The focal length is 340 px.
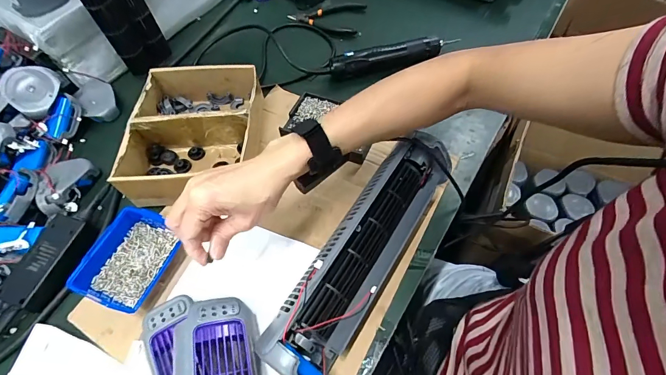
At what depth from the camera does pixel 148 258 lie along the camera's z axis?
41.4 cm

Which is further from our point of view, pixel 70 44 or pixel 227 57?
pixel 227 57

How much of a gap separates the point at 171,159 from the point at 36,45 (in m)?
0.293

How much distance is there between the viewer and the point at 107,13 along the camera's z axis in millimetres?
528

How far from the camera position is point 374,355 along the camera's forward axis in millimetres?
366

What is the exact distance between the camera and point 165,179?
1.354 ft

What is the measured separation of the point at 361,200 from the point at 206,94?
334mm

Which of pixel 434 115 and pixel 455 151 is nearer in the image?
pixel 434 115

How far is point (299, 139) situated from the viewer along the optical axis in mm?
326

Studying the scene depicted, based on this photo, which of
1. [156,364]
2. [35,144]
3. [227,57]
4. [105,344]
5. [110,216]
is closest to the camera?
[156,364]

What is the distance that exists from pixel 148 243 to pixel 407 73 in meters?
0.366

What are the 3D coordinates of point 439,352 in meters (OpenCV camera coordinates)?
(0.141, 0.219, 0.452)

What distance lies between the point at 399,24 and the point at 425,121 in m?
0.431

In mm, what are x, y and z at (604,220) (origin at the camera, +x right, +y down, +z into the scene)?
(185, 23, 232)

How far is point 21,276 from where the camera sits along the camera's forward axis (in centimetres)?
40.4

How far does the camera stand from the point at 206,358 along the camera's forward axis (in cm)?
32.6

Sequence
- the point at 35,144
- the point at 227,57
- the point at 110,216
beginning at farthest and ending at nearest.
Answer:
the point at 227,57, the point at 35,144, the point at 110,216

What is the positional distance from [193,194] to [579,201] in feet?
3.071

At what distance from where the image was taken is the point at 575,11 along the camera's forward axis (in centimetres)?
123.8

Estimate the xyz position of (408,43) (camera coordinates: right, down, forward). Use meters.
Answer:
(0.130, -0.246, 0.582)

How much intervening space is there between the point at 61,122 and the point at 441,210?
1.932 feet

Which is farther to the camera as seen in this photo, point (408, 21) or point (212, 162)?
point (408, 21)

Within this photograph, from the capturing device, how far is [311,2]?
71.6 centimetres
